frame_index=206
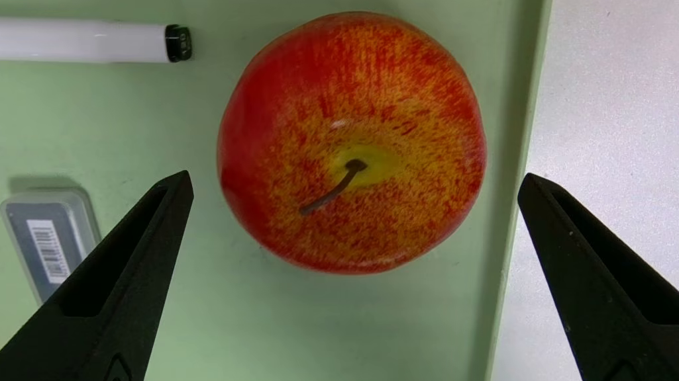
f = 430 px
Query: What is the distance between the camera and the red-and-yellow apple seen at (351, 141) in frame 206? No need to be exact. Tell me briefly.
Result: Its depth is about 108 millimetres.
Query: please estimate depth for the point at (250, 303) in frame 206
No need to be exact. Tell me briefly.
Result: The depth is 213 millimetres.
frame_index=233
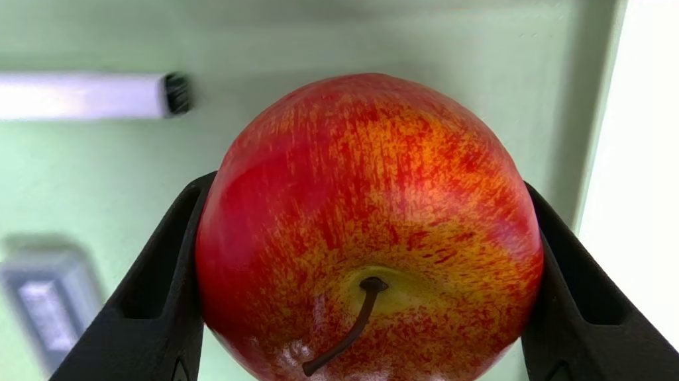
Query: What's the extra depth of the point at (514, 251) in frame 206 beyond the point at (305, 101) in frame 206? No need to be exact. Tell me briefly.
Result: About 93 millimetres further away.
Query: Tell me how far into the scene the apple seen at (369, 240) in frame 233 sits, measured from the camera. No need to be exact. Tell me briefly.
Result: The depth is 73 millimetres.
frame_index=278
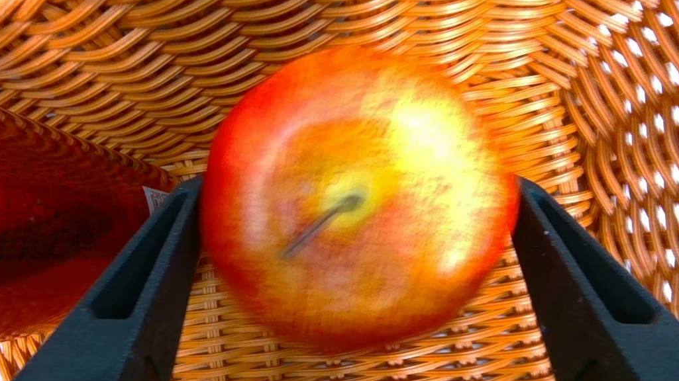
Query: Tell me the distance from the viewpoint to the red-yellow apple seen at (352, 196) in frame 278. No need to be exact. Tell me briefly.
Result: The depth is 90 millimetres.
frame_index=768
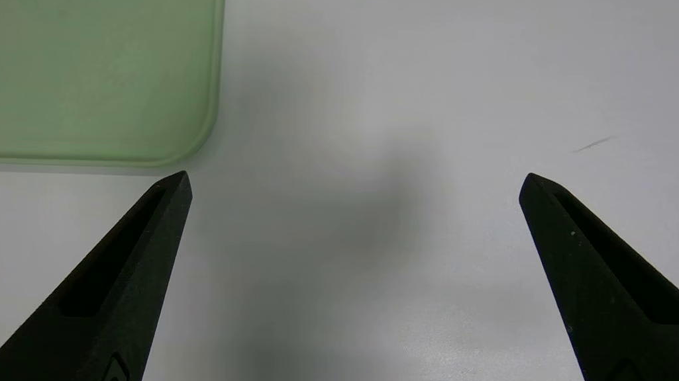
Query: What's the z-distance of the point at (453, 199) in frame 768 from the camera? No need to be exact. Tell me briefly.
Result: About 226 millimetres from the camera.
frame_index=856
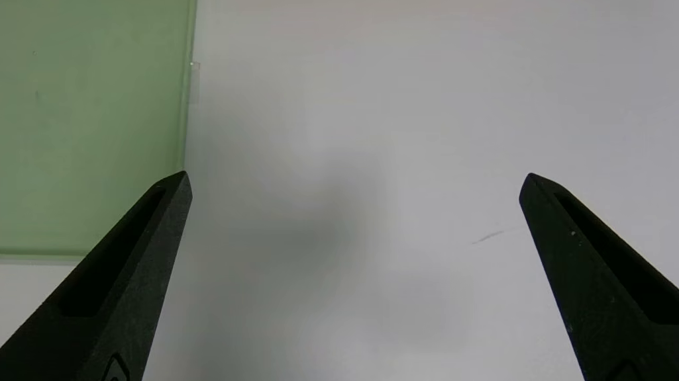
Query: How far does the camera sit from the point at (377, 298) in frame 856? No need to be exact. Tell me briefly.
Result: Close to 268 millimetres.
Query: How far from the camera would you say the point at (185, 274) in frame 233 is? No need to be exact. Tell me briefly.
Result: Around 81 millimetres.
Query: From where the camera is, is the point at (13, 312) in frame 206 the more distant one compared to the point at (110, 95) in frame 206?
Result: Yes.
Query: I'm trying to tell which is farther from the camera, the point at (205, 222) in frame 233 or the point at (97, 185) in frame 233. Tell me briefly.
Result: Looks like the point at (97, 185) in frame 233.
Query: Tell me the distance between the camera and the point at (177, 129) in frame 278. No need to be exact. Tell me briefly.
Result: 162 millimetres, roughly.
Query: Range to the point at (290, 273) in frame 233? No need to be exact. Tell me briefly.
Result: Roughly 75 millimetres from the viewpoint.
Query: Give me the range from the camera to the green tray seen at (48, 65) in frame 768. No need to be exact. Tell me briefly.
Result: Somewhere near 248 millimetres.
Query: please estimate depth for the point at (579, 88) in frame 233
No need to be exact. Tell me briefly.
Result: Roughly 138 millimetres.
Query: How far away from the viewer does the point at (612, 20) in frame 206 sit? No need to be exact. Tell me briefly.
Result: Around 160 millimetres.
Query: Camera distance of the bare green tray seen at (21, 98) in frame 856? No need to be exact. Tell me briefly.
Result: 286 millimetres.
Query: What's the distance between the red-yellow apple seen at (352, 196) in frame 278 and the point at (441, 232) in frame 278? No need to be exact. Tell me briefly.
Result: Straight line: 21 millimetres.
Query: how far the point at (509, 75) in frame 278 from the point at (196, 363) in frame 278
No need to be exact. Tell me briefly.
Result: Looks like 167 millimetres.
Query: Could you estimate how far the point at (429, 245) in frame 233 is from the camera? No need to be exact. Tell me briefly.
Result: Roughly 75 millimetres from the viewpoint.
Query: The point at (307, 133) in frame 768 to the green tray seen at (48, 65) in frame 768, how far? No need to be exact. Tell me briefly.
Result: Straight line: 162 millimetres.
